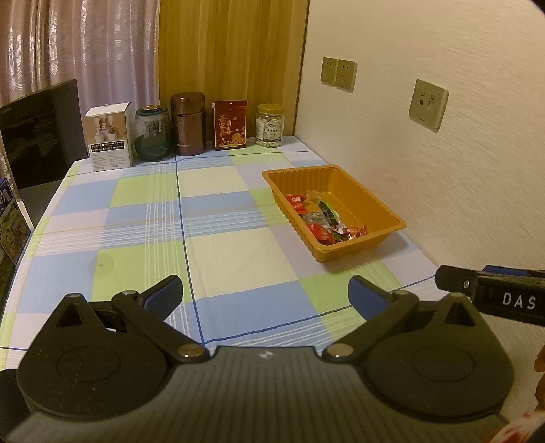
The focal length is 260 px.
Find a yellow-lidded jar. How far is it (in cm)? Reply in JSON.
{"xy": [270, 125], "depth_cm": 81.1}
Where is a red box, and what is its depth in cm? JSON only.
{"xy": [231, 124], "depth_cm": 76.9}
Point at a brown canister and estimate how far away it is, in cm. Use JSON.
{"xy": [188, 124], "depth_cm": 71.6}
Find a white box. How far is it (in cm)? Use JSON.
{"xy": [109, 138], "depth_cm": 61.4}
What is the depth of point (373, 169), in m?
0.60
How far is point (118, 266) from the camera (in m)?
0.39
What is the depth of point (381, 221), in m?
0.49
